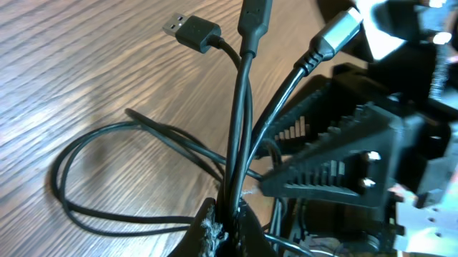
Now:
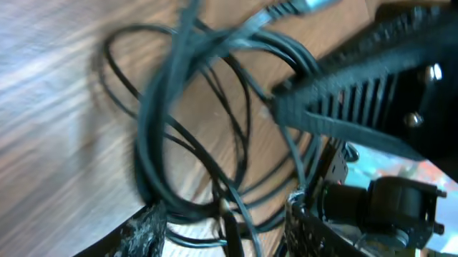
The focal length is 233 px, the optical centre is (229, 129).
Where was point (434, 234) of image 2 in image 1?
[397, 236]
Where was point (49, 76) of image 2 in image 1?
[51, 124]
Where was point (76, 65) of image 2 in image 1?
[74, 113]
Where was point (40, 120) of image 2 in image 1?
[43, 164]
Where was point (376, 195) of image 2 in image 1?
[348, 208]
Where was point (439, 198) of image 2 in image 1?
[398, 203]
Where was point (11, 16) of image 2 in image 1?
[20, 76]
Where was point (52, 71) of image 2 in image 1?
[54, 120]
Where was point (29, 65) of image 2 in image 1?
[34, 116]
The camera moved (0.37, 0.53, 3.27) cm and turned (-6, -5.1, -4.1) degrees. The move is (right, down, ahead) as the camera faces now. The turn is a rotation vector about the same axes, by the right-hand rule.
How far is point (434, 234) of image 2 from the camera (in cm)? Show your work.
Match in image 1: (397, 236)
Lens distortion: small
With the camera's turn undone = (397, 236) rotated by (6, 5.1, 4.1) degrees = (414, 226)
Parallax in x = 414 - 434 = -20 px
Pixels from centre = 414 - 229 = 185 px
Depth = (focal length * move right - pixels from centre * move ahead) / parallax = (233 * 0.37 - 185 * 3.27) / (-20) = (86.21 - 604.95) / (-20) = -518.74 / (-20) = 25.9 cm
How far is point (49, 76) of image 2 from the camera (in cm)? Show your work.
Match in image 1: (51, 124)
Lens distortion: small
With the camera's turn undone = (51, 124) rotated by (6, 5.1, 4.1) degrees = (82, 89)
Parallax in x = 82 - 49 = 33 px
Pixels from centre = 82 - 229 = -147 px
Depth = (focal length * move right - pixels from centre * move ahead) / parallax = (233 * 0.37 - (-147) * 3.27) / 33 = (86.21 - (-480.69)) / 33 = 566.9 / 33 = 17.2 cm
